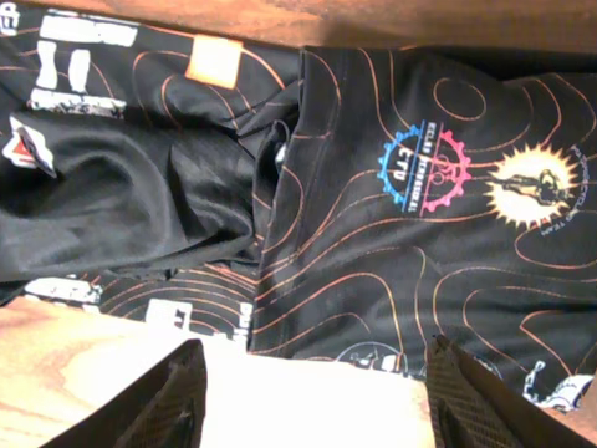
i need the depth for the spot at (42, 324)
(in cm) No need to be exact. 26 cm
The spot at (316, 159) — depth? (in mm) 183 mm
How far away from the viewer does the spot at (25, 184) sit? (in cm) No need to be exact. 21 cm
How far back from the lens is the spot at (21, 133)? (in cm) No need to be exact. 21 cm
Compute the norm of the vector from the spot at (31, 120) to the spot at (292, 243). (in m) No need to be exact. 0.15 m
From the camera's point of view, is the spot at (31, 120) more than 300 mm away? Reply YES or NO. NO
